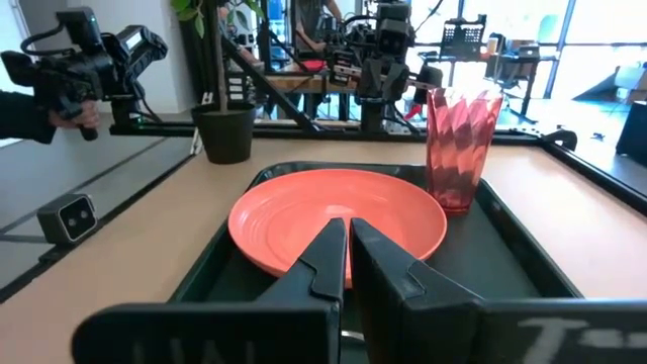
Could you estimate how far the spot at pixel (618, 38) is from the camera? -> The camera is 424.7 centimetres from the spot at pixel (618, 38).
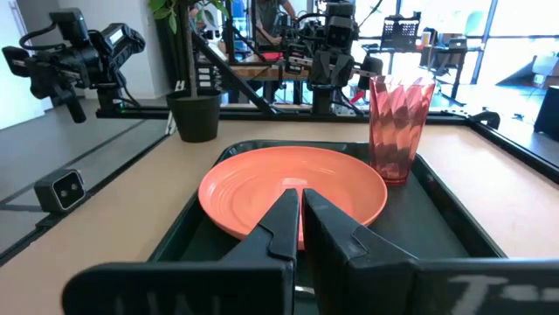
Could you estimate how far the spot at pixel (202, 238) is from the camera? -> The camera is 34.9 centimetres from the spot at pixel (202, 238).
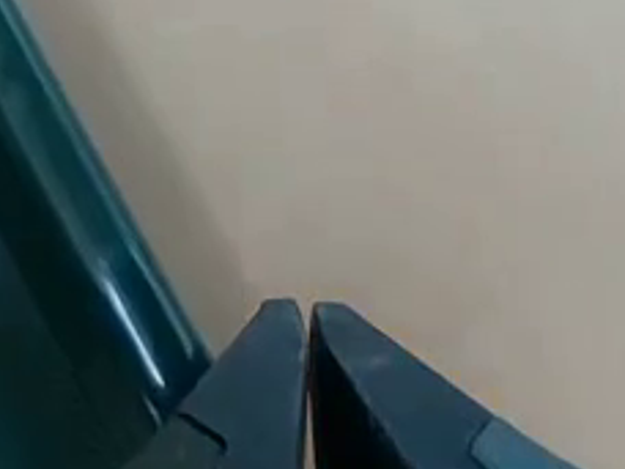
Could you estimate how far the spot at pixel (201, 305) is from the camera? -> The camera is 13.3 centimetres from the spot at pixel (201, 305).
